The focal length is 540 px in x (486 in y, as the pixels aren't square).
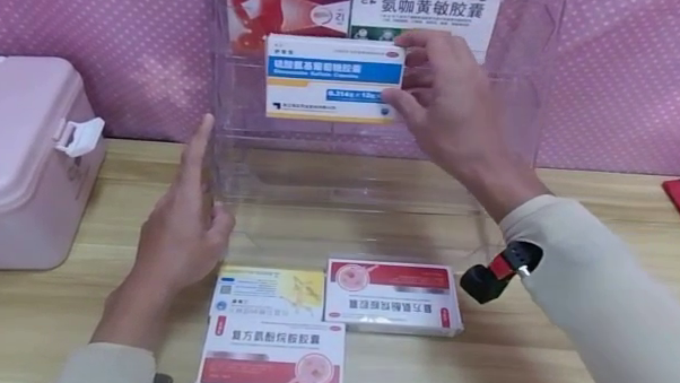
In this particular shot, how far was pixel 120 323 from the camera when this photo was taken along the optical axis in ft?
1.403

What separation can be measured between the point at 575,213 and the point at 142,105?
1.694ft

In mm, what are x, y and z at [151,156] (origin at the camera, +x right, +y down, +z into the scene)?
(-246, -51, 701)

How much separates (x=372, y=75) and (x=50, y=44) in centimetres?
37.7

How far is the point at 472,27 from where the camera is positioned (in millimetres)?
497

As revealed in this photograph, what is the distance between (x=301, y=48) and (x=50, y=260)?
1.179ft

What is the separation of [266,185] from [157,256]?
8.33 inches

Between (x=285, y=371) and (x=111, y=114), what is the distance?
0.430 meters

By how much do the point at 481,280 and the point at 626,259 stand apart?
0.106 metres

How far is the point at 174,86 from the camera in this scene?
62.8 cm

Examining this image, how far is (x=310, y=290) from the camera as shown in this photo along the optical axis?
1.835 ft

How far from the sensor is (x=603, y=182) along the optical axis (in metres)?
0.762

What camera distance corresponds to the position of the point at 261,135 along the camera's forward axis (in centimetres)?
70.3

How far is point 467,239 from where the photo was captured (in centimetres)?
61.0

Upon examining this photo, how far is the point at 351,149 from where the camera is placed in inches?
28.00

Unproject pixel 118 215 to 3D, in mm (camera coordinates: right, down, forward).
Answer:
(-257, 31, 625)

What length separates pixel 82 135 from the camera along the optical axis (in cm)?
56.0

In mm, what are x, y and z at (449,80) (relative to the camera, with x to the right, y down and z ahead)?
(86, -97, 426)
